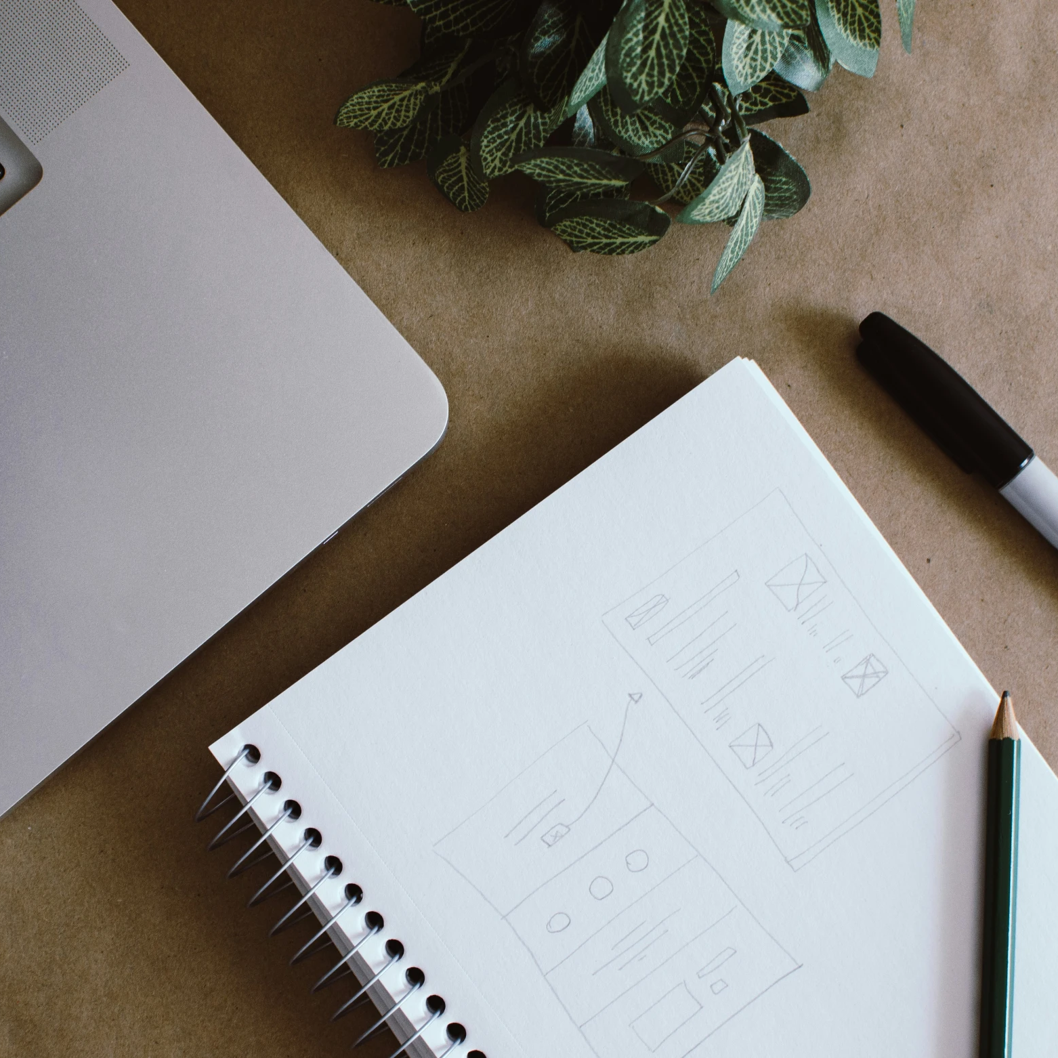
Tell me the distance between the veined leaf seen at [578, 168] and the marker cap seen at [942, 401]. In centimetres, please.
Estimated: 11.2 centimeters.
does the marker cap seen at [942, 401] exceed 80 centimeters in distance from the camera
No
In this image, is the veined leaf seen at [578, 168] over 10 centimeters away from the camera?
Yes
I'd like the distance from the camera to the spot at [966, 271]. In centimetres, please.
The depth is 32.9 centimeters.
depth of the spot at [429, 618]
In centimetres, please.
That's 30.4 centimeters.
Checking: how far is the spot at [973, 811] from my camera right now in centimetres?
Roughly 30.2 centimeters.
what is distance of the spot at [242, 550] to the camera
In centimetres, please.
29.1 centimeters, roughly.
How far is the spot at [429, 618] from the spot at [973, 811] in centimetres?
roughly 14.0 centimeters
